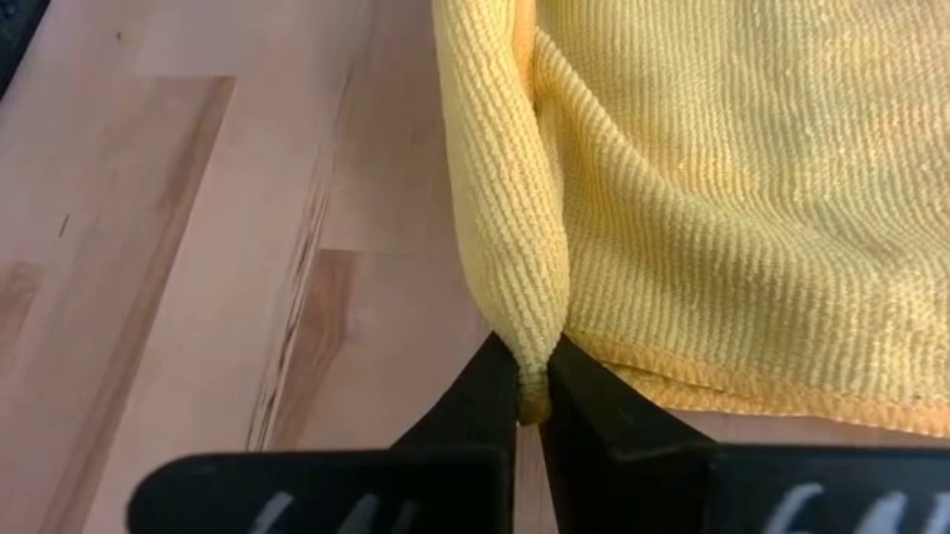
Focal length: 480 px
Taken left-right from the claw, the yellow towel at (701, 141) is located 1.6 inches right.
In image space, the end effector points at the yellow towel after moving up.
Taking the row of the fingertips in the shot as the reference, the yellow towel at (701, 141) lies above it.
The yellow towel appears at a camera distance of 4.4 inches.
